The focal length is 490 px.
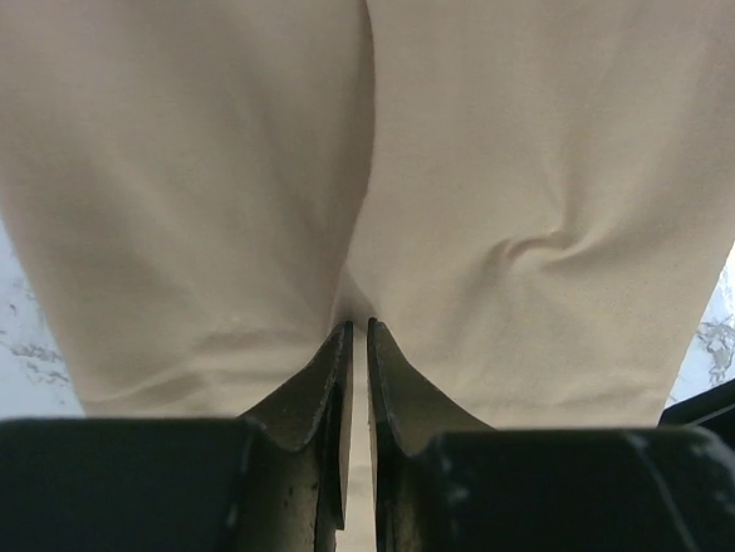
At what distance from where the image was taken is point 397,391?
94 mm

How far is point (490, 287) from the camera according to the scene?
15.0 cm

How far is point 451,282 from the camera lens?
0.487 feet

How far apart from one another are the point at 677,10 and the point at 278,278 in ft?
0.407

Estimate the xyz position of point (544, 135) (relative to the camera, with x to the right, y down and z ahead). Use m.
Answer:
(0.047, -0.038, 0.131)

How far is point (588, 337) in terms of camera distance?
15.9 cm

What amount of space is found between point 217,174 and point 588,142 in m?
0.100

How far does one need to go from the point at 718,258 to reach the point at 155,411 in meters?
0.185

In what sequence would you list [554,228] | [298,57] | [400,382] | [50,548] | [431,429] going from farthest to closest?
[554,228] > [298,57] > [400,382] > [431,429] > [50,548]

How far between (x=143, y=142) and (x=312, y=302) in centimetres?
6.4

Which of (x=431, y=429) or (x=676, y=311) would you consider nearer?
(x=431, y=429)

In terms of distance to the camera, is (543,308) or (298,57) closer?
(298,57)

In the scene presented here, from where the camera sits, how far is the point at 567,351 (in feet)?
0.528

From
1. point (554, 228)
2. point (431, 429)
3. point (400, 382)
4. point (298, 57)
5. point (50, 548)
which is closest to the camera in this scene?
point (50, 548)

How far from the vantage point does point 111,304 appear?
14.3 cm

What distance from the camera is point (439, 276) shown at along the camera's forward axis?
14.7 cm

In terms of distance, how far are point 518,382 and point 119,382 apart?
0.130 meters

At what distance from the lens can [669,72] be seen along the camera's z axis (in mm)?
126

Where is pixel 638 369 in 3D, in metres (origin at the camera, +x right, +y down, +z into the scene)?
(0.092, 0.032, 0.167)

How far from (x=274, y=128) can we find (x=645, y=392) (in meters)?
0.152

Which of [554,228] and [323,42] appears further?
[554,228]

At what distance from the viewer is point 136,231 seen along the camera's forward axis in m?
0.134

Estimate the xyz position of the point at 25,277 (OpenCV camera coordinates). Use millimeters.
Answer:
(-102, 0, 144)
